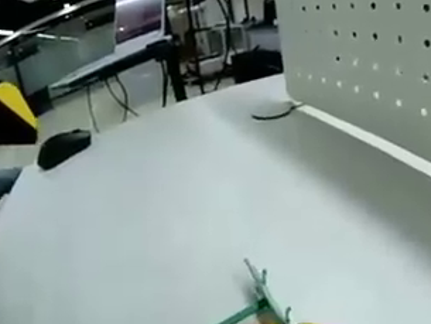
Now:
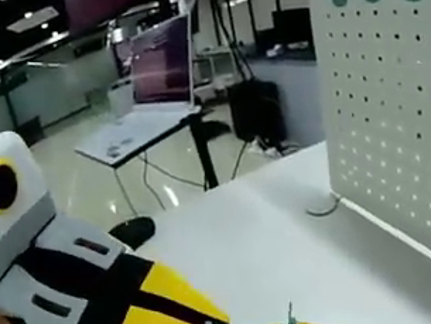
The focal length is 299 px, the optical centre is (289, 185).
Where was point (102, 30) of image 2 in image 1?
[111, 2]
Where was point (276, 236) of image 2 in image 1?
[206, 138]
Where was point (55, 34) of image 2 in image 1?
[67, 6]
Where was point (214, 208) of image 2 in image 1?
[161, 124]
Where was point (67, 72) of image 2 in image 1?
[79, 45]
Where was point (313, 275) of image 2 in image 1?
[230, 172]
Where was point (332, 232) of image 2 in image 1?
[275, 133]
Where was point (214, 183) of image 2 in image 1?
hidden
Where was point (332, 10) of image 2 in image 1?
out of view
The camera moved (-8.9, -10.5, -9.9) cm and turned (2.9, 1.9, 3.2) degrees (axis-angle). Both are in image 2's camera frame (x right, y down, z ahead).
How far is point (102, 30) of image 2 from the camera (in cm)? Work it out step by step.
In image 1: (111, 2)
Lens distortion: too large to triangulate
Depth ≈ 428.0 cm
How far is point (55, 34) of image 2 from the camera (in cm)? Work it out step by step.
In image 1: (67, 6)
Lens distortion: too large to triangulate
Depth ≈ 412.2 cm
